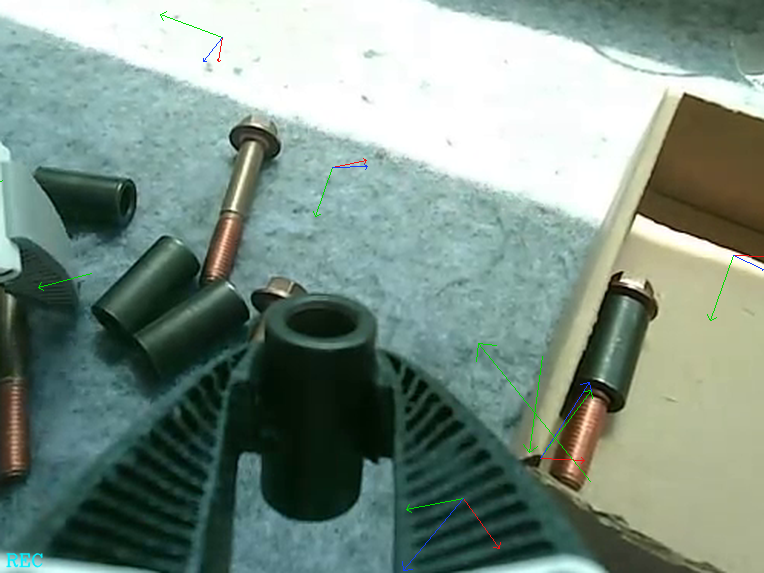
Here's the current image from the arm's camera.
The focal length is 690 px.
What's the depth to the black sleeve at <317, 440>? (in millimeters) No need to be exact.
Estimated at 116 millimetres.
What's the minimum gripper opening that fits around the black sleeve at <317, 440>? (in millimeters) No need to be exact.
That'd be about 20 millimetres.
